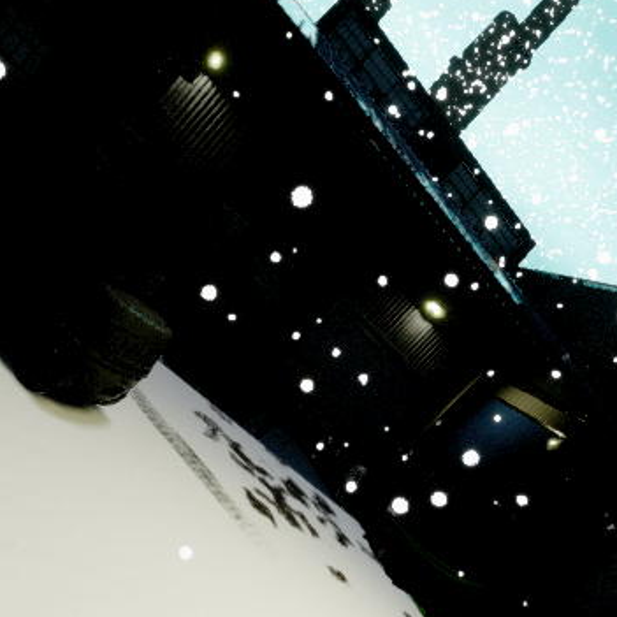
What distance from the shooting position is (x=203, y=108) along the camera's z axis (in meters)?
15.4

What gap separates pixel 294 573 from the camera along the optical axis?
6.12 m

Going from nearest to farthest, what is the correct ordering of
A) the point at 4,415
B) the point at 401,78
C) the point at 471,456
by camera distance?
the point at 4,415 < the point at 471,456 < the point at 401,78

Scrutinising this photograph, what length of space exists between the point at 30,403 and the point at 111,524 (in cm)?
143

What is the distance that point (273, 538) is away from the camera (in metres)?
6.58

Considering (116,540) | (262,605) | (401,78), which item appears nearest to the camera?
(116,540)

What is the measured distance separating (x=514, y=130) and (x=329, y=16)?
1257 centimetres

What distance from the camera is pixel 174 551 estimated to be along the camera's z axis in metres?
4.41

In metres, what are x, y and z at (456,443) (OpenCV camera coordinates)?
(4.97, 4.69, 18.84)

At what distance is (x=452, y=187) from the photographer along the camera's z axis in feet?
69.5

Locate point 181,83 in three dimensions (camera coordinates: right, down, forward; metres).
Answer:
(-3.25, -5.52, 15.18)

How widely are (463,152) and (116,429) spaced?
18040 millimetres

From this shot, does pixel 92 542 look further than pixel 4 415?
No

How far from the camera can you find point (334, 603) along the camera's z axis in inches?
249

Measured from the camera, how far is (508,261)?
22.2 meters

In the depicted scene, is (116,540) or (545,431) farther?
(545,431)

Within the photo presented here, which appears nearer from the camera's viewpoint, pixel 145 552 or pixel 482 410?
pixel 145 552

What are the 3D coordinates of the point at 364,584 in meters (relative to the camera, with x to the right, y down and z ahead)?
(0.85, 4.22, 8.05)

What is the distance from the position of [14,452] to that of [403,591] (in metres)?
8.08

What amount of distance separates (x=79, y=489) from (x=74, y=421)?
3.74 ft

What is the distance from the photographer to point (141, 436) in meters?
6.08

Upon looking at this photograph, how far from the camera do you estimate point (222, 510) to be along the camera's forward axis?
19.9 ft

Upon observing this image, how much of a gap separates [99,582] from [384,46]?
19.2 metres
